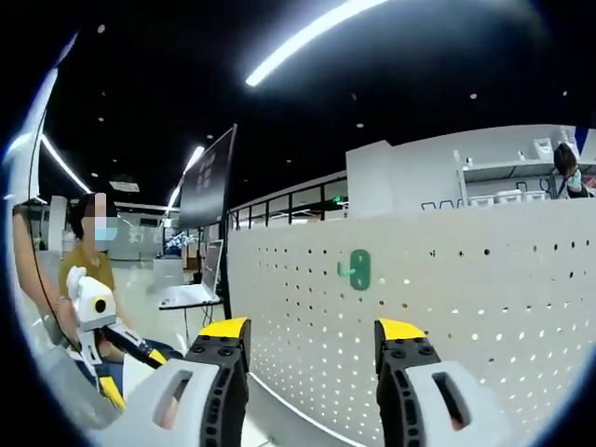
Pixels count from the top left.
Find the distance between the spot at (312, 101) and the spot at (296, 99). (Unit: m) Leave out the unit. 0.20
For this image, is the camera closer to the spot at (312, 101) or not, when compared with the spot at (365, 89)? no
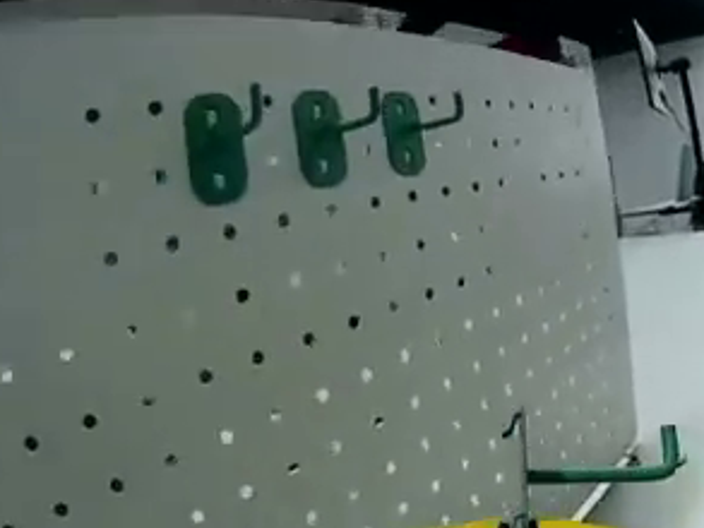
Find the distance between the spot at (162, 164) and the spot at (592, 282). (Unit: m) Leave out the unit. 0.33
For this image, is the camera closer to the spot at (472, 406) or not, when compared with the spot at (592, 282)? yes
